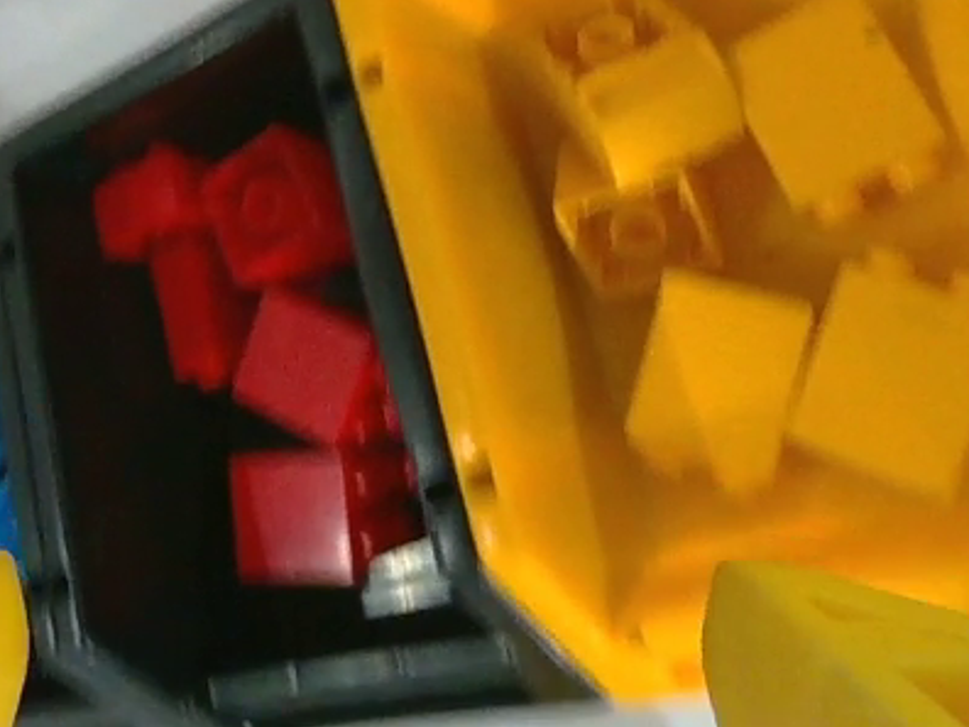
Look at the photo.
If an outpainting tool extended the scene outward past the yellow brick at column 727, row 343, away from the yellow lego at column 906, row 356, which border would grow, right or left?
=> left
If a sideways scanning beam hits the yellow brick at column 727, row 343 after the yellow lego at column 906, row 356, is it travelling toward the left or right?
=> left
